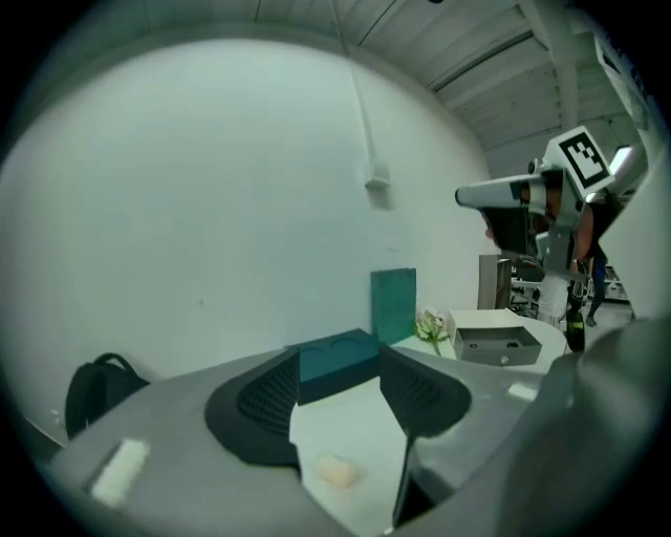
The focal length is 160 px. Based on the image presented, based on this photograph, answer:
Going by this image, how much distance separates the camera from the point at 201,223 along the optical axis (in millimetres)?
294

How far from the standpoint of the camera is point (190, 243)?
285mm

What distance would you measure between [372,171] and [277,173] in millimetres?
283

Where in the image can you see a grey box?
(498, 343)

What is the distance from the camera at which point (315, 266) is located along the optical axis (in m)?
0.418

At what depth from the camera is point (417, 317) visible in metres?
0.518

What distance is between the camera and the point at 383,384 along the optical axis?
8.6cm

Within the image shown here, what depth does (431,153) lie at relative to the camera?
0.666m

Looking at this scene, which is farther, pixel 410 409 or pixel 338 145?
pixel 338 145

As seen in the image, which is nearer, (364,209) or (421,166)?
(364,209)

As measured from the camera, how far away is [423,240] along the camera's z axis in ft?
1.999

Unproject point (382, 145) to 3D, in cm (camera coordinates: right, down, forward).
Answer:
(18.0, -48.9, 51.3)

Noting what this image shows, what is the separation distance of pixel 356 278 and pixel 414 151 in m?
0.675

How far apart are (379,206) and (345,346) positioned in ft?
1.469

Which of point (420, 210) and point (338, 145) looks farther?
point (420, 210)

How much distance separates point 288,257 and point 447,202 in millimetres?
849

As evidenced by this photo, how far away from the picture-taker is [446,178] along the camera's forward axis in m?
0.721

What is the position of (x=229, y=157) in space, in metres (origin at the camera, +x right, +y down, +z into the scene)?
(-0.273, -0.286, 0.307)
